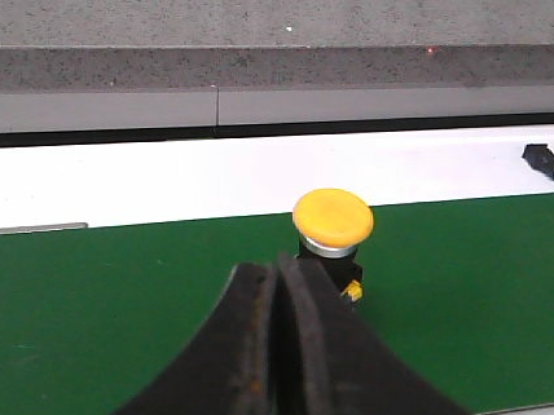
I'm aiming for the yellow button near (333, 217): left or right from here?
Right.
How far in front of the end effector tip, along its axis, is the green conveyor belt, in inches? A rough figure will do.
9 in.
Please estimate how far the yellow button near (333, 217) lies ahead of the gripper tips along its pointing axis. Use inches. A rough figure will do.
7 in.
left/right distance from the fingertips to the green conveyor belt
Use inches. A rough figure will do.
6 in to the right.
